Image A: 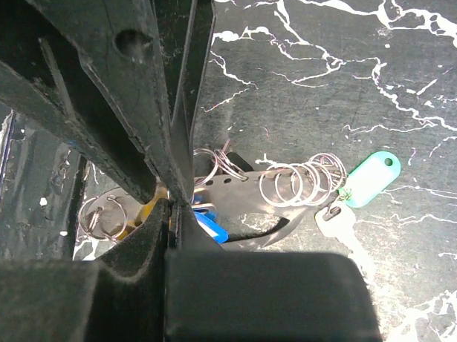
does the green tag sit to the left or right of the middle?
right
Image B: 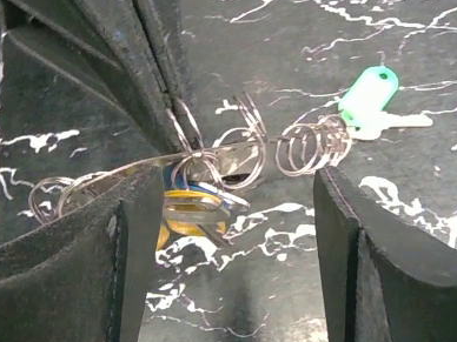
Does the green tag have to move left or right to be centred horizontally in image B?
left
